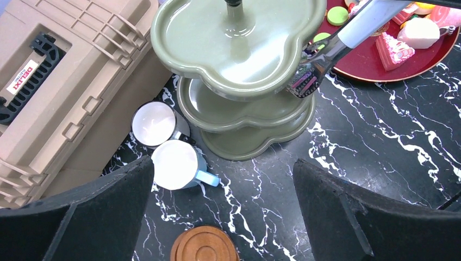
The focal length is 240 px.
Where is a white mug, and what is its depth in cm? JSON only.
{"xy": [180, 163], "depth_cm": 38.6}
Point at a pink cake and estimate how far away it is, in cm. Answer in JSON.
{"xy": [396, 51], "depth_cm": 44.9}
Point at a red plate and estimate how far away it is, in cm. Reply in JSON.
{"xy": [360, 65], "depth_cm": 48.8}
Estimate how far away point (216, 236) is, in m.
0.427
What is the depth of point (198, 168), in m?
0.384
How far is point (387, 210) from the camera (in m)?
0.066
